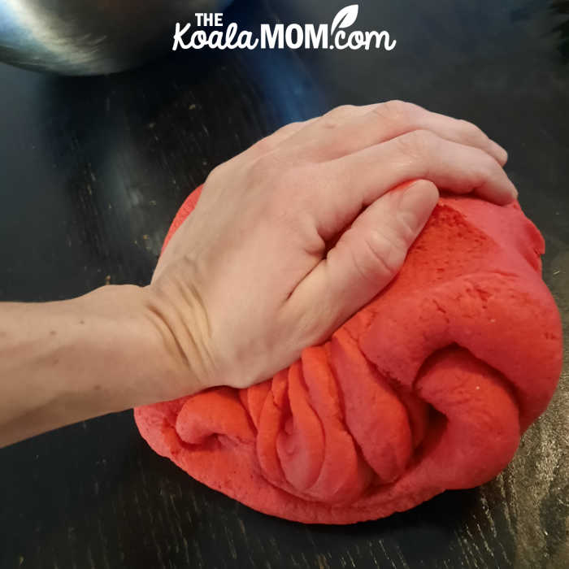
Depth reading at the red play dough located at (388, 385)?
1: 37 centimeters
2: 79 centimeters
1
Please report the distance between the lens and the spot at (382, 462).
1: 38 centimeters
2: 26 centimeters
1
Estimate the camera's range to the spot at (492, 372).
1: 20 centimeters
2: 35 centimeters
2
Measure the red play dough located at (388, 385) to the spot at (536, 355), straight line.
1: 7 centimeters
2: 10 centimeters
1
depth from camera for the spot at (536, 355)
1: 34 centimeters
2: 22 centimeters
1
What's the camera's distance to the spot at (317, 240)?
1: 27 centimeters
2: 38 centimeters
2
